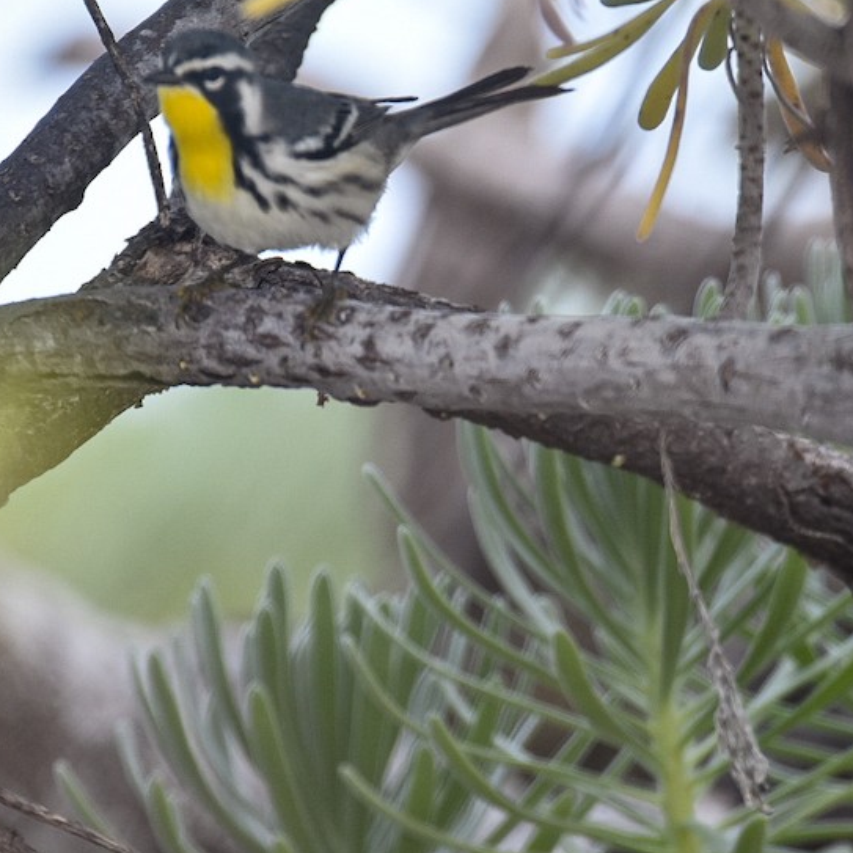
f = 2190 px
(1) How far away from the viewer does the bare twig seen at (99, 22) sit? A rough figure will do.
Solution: around 590 mm
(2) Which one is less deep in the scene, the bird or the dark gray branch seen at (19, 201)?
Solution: the dark gray branch
